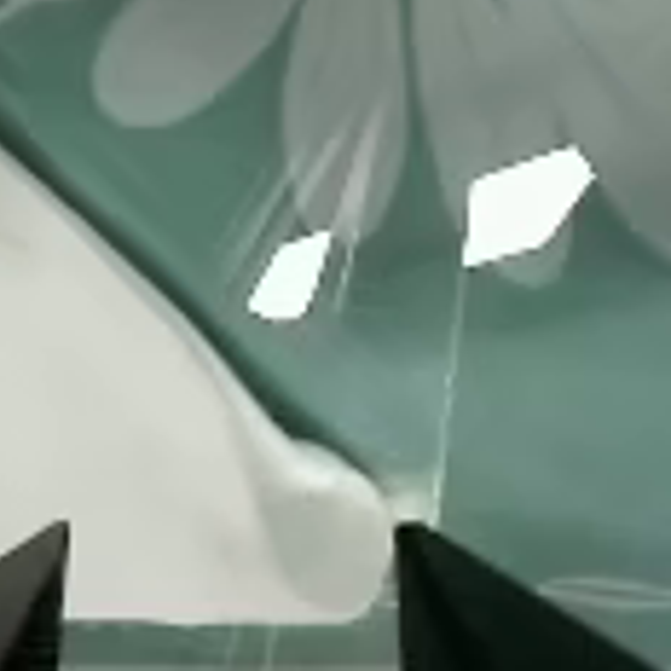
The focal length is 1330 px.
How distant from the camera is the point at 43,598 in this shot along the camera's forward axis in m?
0.169

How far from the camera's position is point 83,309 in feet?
0.724

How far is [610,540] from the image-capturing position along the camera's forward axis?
22.0 centimetres

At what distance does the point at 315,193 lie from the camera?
0.179 meters

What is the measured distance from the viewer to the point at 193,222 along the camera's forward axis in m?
0.192

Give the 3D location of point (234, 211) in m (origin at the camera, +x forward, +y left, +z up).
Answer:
(0.187, 0.014, 0.018)

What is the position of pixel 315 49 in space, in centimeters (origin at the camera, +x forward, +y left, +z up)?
(15.8, 0.2, 3.4)

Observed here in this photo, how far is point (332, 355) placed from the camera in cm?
20.7

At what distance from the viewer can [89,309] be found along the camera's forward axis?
0.722 ft

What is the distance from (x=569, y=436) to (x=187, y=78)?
0.079 metres

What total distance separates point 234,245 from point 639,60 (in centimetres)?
7.0

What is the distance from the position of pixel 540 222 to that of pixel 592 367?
2.8 cm

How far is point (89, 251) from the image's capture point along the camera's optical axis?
207 mm

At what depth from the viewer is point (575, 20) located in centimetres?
14.3

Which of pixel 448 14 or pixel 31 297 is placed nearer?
pixel 448 14

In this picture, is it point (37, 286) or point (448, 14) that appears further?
point (37, 286)

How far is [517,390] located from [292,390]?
0.040m

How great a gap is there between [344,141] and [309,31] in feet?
0.057

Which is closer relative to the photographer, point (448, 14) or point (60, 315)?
point (448, 14)

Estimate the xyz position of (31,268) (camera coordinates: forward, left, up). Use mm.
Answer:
(216, 50, 11)

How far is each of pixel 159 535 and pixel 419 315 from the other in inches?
4.23
